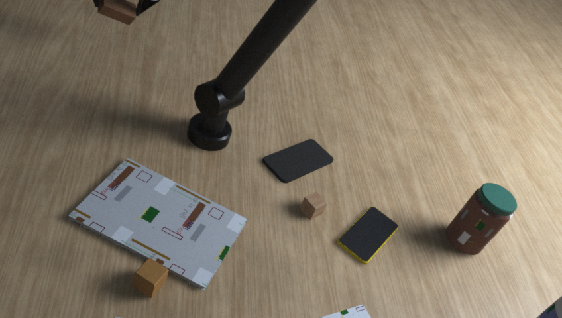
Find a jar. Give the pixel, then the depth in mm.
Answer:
[481, 218], 1017 mm

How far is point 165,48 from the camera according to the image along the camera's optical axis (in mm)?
1286

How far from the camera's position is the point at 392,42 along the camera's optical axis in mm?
1691

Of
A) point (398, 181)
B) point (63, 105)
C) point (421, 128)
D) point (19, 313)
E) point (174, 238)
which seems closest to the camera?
point (19, 313)

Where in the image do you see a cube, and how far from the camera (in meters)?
(150, 277), 0.784 meters

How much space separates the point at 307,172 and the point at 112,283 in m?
0.459

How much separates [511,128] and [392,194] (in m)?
0.580

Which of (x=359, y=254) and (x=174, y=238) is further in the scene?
(x=359, y=254)

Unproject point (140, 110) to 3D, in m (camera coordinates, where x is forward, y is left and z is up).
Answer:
(1.096, 0.287, 0.098)

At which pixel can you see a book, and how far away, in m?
[160, 222], 0.896 m

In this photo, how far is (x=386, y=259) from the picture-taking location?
1.005m

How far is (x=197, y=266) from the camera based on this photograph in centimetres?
85.5

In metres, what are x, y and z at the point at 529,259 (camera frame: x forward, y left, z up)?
(1.131, -0.523, -0.211)

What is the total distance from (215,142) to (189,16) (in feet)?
1.713

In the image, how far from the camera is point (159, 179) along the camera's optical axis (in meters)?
0.964

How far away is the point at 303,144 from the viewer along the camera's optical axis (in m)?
1.164

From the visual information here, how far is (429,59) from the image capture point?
1681 mm

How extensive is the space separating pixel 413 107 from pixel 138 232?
2.809 ft

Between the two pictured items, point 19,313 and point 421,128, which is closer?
point 19,313

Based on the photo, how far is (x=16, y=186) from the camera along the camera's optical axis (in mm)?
872

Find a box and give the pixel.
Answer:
(118,10)
